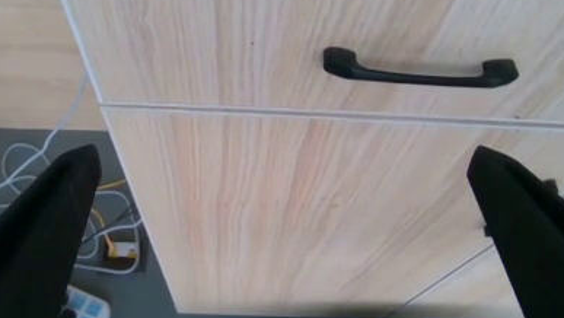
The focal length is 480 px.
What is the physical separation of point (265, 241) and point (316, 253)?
8.0 centimetres

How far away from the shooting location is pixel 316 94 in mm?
345

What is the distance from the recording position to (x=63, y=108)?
1.03 m

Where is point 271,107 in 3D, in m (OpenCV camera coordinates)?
(-0.008, -0.038, 0.357)

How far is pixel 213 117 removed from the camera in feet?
1.20

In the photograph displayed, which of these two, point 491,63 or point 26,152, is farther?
point 26,152

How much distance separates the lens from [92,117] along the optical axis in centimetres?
107.1

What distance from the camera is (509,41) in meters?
0.31

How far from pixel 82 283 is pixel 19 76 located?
0.43m

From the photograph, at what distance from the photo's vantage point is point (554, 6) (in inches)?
11.20

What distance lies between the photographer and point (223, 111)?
359 mm

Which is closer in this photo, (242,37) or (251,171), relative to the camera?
(242,37)

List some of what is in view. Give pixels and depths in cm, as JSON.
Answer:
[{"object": "drawer handle", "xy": [416, 79], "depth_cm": 31.0}]

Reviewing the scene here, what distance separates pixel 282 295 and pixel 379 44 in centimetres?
59.0

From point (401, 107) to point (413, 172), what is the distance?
4.13 inches

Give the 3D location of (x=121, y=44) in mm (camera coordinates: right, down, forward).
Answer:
(-99, -71, 296)

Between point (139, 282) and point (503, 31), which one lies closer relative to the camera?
point (503, 31)

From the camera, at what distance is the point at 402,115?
1.218ft
